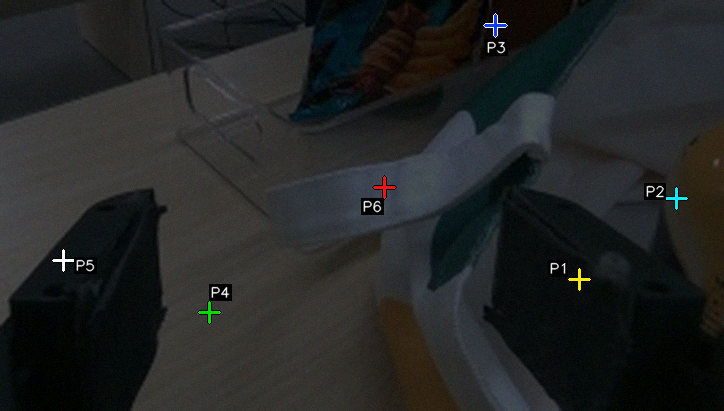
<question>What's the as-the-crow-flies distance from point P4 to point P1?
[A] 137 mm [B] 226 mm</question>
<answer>B</answer>
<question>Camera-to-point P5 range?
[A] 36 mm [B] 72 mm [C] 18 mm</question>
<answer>B</answer>
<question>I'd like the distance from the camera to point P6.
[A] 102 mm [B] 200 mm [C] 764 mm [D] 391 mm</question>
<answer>B</answer>
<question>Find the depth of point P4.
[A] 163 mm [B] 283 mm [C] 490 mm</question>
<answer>B</answer>
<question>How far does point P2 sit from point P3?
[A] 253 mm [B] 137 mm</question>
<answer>A</answer>
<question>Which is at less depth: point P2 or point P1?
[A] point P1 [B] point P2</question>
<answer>A</answer>
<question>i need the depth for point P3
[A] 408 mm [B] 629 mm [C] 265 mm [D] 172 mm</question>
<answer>A</answer>
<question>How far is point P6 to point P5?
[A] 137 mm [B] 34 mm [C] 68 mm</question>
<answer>A</answer>
